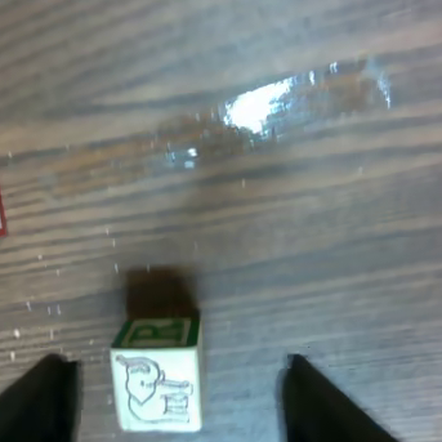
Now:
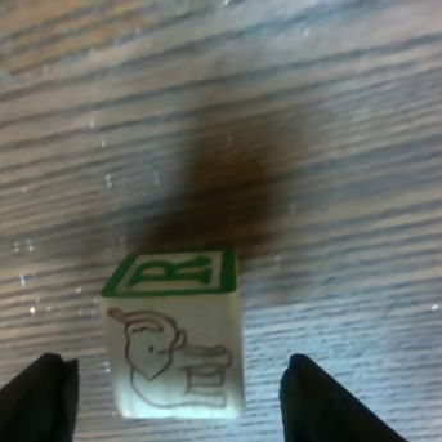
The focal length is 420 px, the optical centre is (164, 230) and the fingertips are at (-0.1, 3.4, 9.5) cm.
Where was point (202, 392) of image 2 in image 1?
[175, 412]
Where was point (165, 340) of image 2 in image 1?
[151, 377]
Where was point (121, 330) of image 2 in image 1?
[123, 370]
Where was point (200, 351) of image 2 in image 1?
[173, 384]
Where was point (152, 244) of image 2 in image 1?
[144, 311]
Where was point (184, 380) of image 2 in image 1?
[163, 404]
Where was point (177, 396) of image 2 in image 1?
[158, 414]
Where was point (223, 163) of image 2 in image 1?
[192, 260]
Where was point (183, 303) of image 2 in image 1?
[164, 353]
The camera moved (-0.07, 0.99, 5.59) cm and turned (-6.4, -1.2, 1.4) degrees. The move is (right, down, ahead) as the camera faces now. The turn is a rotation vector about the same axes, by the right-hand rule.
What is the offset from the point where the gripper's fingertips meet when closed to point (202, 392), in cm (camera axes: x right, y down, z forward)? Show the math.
Same point in image 1: (175, 412)
Lens distortion: small
Without the rotation = (175, 412) rotated by (6.4, 1.2, -1.4) degrees = (187, 358)
Parallax in y = 358 - 392 = -34 px
Pixels from centre = 358 - 230 = 128 px
Depth = (focal length × move down - pixels from centre × move ahead) / parallax = (420 × 0.99 - 128 × 5.59) / (-34) = (415.8 - 715.52) / (-34) = -299.72 / (-34) = 8.8 cm
Right of the camera = (x - centre x) × depth / focal length = (202 - 164) × 8.8 / 420 = 0.8 cm
Down from the camera = (y - centre y) × depth / focal length = (392 - 230) × 8.8 / 420 = 3.4 cm
From the fingertips = (right, down, depth) - fingertips = (0.8, 3.4, 8.8) - (-0.1, 3.4, 9.5) = (0.9, 0.0, -0.7) cm
If I closed now, would that point be between the fingertips? yes
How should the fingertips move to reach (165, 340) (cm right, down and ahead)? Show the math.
Same point in image 1: (151, 377)
Lens distortion: small
Without the rotation = (151, 377) rotated by (6.4, 1.2, -1.4) degrees = (163, 326)
Parallax in y = 326 - 340 = -14 px
Pixels from centre = 326 - 230 = 96 px
Depth = (focal length × move down - pixels from centre × move ahead) / parallax = (420 × 0.99 - 96 × 5.59) / (-14) = (415.8 - 536.64) / (-14) = -120.84 / (-14) = 8.6 cm
Right of the camera = (x - centre x) × depth / focal length = (165 - 164) × 8.6 / 420 = 0.0 cm
Down from the camera = (y - centre y) × depth / focal length = (340 - 230) × 8.6 / 420 = 2.3 cm
From the fingertips = (right, down, depth) - fingertips = (0.0, 2.3, 8.6) - (-0.1, 3.4, 9.5) = (0.1, -1.1, -0.9) cm
If I closed now, would that point be between the fingertips? maybe
